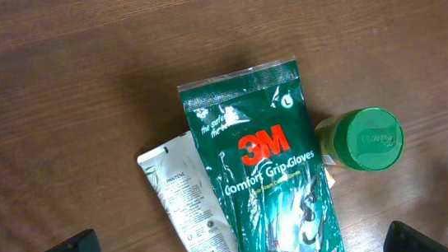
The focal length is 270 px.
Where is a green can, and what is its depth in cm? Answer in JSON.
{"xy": [361, 135], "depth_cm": 26.8}
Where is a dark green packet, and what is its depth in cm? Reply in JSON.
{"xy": [254, 138], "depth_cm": 27.4}
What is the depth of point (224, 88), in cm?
26.1
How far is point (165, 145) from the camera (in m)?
0.301
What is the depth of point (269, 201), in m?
0.278
